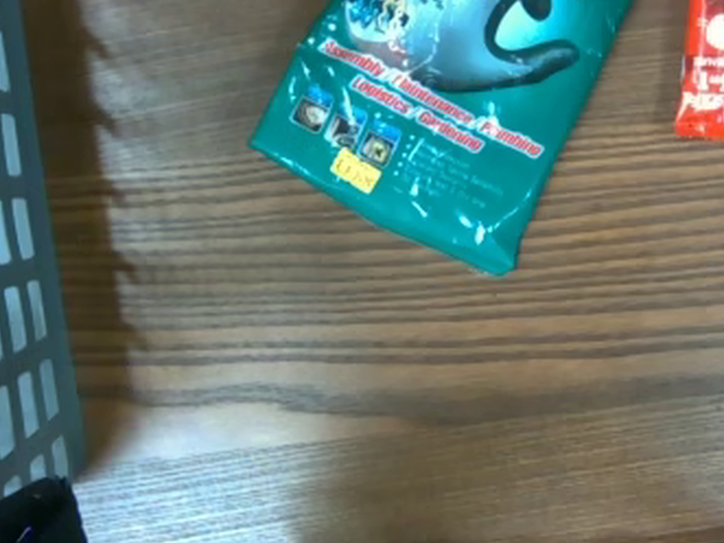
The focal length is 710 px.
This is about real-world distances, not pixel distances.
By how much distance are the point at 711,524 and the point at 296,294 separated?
0.251 m

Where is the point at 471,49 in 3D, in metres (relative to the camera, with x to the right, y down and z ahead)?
(0.052, -0.105, 0.330)

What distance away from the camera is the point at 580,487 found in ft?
1.198

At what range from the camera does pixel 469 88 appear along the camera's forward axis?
33.2 cm

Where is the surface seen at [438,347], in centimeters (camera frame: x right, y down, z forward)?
(4.0, 3.9, 36.3)

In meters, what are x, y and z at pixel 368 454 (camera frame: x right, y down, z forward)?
(0.004, 0.095, 0.372)

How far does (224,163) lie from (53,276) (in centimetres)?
9.8

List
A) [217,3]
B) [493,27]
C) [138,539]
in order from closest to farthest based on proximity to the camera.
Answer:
[493,27]
[217,3]
[138,539]

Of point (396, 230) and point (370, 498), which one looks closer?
point (396, 230)

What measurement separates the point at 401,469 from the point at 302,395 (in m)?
0.065

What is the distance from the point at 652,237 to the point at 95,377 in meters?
0.295

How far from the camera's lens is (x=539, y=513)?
1.210 ft

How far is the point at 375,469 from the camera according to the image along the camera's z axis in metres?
0.373

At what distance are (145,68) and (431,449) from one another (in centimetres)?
24.0

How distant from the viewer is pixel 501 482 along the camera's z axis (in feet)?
1.208

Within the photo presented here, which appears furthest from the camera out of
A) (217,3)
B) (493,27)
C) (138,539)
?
(138,539)

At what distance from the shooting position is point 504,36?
12.96 inches

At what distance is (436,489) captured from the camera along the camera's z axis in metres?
0.372

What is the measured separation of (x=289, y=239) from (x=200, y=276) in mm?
50

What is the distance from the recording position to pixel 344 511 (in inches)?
14.84

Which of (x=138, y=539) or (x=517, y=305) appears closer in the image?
(x=517, y=305)

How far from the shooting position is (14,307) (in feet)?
0.992

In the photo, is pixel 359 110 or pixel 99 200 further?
pixel 99 200
